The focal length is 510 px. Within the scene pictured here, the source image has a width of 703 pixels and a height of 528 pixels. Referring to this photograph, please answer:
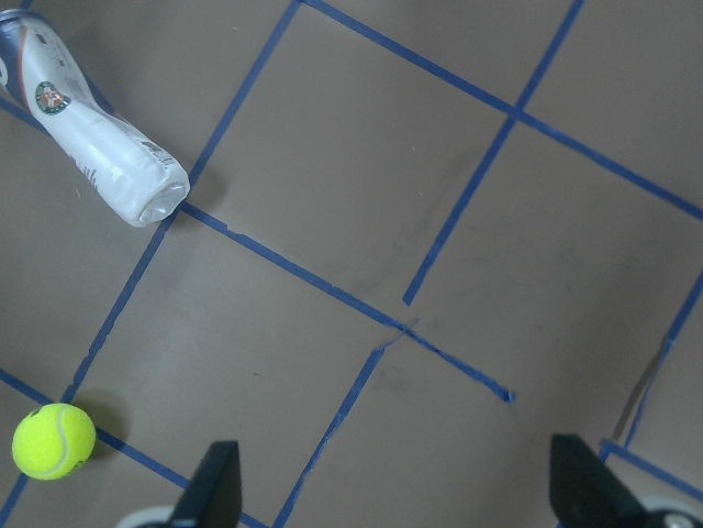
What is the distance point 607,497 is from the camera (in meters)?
0.112

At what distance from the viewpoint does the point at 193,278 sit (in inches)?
19.93

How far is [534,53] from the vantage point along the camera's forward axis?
0.491 m

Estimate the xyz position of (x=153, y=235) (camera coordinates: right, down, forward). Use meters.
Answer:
(-0.199, -0.030, 0.508)

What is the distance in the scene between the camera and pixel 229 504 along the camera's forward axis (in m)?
0.133

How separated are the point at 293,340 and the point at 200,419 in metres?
0.123

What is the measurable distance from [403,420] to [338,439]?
0.066m

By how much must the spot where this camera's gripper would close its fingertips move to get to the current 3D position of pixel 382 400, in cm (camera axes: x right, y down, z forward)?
(1.7, 7.4, 33.9)

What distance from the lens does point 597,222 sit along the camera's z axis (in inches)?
19.28

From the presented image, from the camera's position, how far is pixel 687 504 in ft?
1.599

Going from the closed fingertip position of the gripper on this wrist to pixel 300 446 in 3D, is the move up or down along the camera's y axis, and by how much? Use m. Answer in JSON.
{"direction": "down", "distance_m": 0.120}

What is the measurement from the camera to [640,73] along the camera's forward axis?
487mm

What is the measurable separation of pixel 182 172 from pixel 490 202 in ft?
0.946

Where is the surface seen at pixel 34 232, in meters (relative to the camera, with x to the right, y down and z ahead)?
(-0.321, -0.033, 0.513)

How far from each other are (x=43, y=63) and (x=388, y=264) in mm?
347

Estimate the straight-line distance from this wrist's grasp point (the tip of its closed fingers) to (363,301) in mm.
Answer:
340

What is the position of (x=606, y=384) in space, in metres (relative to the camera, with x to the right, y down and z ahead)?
(0.244, 0.114, 0.490)

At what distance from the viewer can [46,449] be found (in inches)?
17.58

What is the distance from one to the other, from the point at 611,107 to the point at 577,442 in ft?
1.461

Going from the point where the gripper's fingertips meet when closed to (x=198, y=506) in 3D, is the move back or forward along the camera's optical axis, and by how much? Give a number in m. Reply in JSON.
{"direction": "back", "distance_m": 0.049}

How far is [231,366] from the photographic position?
50.5cm

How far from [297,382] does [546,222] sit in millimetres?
288
